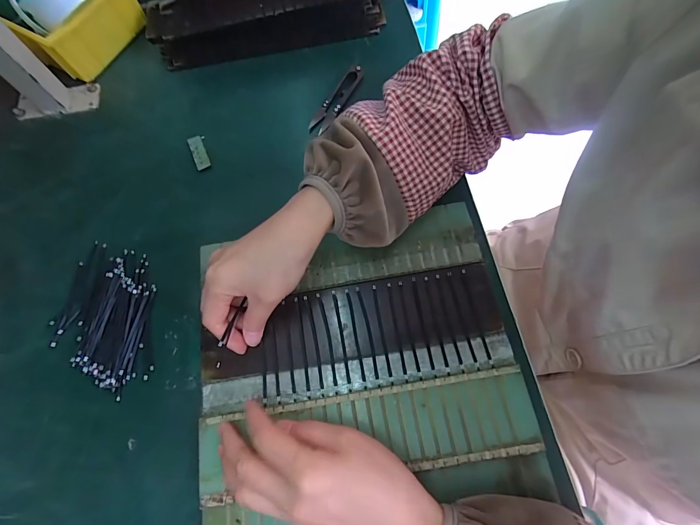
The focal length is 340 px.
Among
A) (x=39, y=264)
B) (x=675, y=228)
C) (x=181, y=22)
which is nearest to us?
(x=675, y=228)

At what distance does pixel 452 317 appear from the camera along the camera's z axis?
307 mm

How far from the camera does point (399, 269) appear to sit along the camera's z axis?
1.066ft

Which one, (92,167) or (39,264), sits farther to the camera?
(92,167)

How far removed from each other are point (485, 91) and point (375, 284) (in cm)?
19.2

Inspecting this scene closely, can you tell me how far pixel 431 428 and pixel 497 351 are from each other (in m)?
0.086

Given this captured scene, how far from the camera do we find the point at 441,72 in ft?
0.979

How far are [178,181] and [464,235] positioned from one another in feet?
1.013

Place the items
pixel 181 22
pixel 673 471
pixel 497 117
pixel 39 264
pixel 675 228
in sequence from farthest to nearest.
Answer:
pixel 181 22
pixel 39 264
pixel 497 117
pixel 673 471
pixel 675 228

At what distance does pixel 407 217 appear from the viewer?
1.021ft

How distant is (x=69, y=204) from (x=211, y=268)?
0.243 metres

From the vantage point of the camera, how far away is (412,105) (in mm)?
290

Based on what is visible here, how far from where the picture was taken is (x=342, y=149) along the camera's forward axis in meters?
0.269

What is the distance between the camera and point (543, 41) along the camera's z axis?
0.811 feet

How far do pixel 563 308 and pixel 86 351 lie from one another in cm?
43.0

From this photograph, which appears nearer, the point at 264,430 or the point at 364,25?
the point at 264,430

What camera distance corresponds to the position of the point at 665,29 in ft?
0.588

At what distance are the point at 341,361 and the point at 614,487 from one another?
338 mm

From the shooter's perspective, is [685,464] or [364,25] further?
[364,25]

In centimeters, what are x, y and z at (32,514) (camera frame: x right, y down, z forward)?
(-25.6, 20.3, 27.6)

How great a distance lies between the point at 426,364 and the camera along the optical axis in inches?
11.54

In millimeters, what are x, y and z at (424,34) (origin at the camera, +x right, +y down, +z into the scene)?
(282, -861, 1290)

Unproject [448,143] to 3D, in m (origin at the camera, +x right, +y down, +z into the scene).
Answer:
(0.084, -0.102, 0.293)
